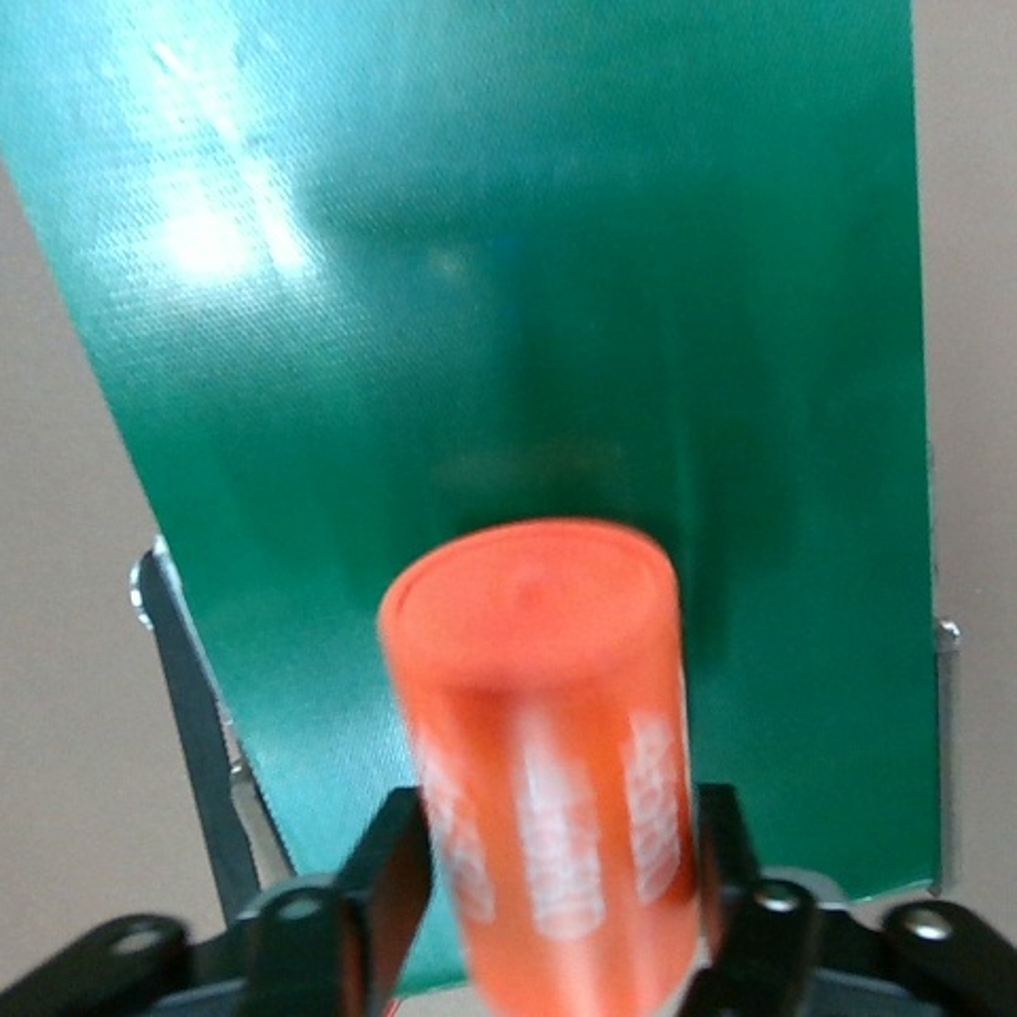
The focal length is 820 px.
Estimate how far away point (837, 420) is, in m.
0.155
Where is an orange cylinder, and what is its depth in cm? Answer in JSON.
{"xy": [532, 634], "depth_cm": 12.4}
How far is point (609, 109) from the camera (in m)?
0.133
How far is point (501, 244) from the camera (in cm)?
14.0
